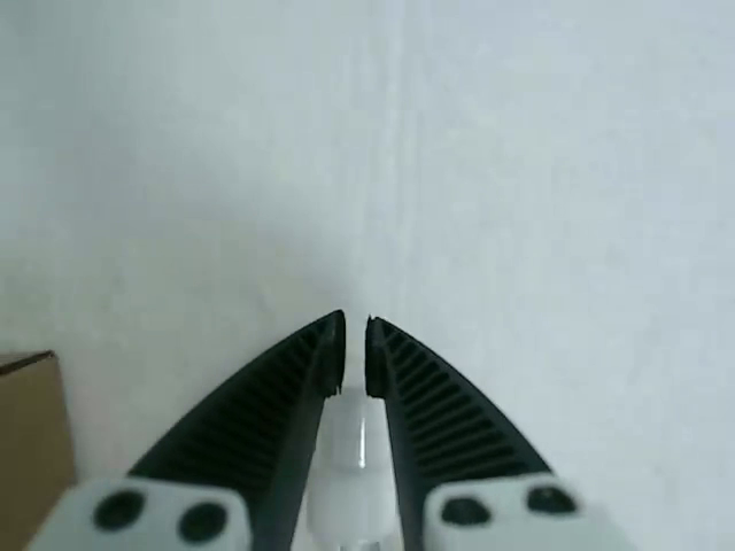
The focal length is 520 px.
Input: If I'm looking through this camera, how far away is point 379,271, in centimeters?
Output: Approx. 14.8 centimeters
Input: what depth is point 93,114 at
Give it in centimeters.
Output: Approx. 14.3 centimeters
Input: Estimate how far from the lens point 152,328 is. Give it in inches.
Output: Approx. 5.8 inches
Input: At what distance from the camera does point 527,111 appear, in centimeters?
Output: Approx. 14.8 centimeters
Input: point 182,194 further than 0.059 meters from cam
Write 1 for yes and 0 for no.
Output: 1
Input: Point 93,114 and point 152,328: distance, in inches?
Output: Approx. 2.4 inches
